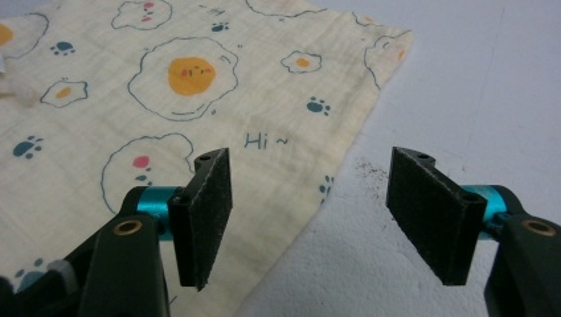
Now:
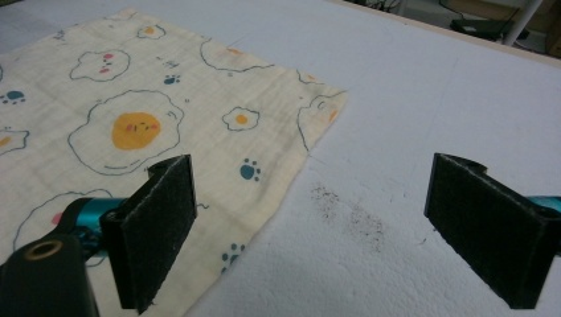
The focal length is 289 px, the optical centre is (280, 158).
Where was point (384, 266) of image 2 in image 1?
hidden
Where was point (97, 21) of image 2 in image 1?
out of view
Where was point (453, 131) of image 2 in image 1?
[510, 92]
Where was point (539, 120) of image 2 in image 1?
out of view
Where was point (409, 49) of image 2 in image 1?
out of view
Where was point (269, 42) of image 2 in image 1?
out of view
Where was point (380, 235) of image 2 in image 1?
hidden
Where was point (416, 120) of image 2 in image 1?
[465, 82]
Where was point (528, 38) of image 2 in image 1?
out of view
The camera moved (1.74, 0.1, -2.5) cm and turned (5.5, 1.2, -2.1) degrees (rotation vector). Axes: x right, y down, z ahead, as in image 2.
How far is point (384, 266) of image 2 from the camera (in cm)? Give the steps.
Match in image 1: hidden, so can't triangulate
Depth ~ 15.0 cm
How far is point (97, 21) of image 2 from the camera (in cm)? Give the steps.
Match in image 1: out of view, so can't triangulate
Depth ~ 32.2 cm
